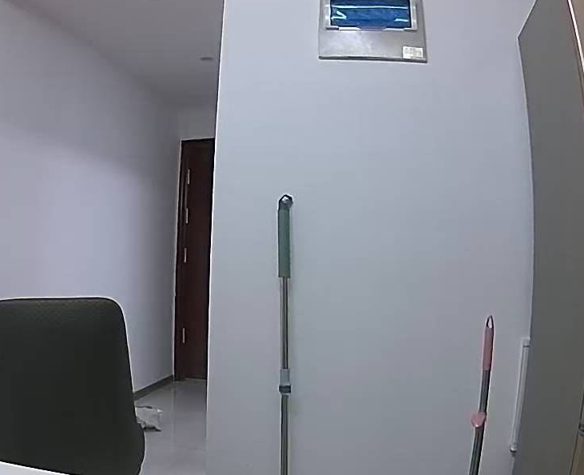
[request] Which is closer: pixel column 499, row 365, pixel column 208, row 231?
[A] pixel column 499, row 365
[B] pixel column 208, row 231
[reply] [A]
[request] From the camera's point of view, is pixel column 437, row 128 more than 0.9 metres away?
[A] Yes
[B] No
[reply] [A]
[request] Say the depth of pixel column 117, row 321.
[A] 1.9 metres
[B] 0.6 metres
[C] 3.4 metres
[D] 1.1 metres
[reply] [D]
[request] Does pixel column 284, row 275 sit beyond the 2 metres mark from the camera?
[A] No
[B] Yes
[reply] [A]
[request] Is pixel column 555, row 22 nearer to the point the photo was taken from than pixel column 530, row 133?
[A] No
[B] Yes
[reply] [B]
